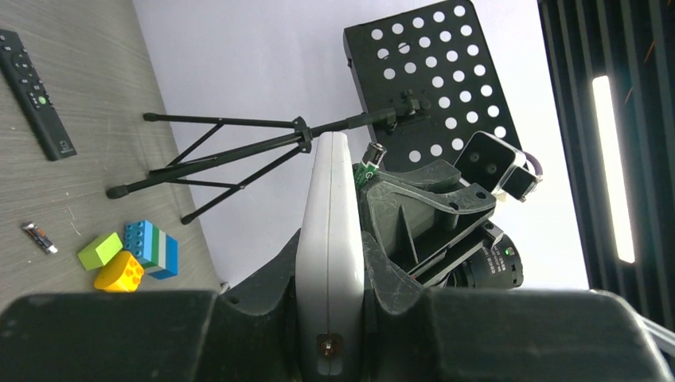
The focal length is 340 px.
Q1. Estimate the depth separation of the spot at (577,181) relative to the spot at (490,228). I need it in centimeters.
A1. Seen from the camera, the spot at (577,181) lies further off than the spot at (490,228) by about 219.3 centimetres.

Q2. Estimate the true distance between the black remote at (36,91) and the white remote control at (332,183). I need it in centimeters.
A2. The distance from the black remote at (36,91) to the white remote control at (332,183) is 47.4 centimetres.

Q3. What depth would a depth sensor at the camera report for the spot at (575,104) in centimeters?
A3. Relative to the camera, the spot at (575,104) sits at a depth of 235.5 centimetres.

